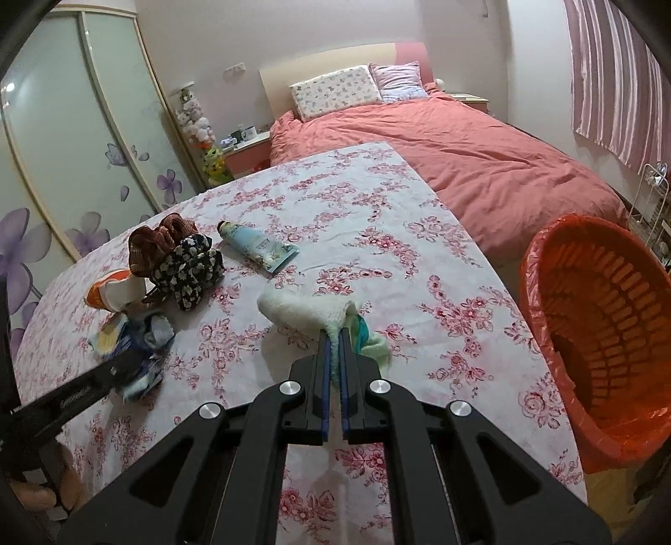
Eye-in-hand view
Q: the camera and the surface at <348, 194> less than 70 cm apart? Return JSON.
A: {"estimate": true}
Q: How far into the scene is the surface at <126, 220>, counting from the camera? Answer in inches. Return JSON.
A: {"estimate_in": 44.7}
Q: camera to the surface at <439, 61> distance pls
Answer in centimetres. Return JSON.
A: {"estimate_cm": 171.2}
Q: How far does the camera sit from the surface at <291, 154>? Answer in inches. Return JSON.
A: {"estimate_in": 48.3}
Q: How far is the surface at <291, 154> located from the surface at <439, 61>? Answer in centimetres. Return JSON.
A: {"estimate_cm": 193.1}
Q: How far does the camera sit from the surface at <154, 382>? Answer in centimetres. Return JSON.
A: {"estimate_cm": 16.3}
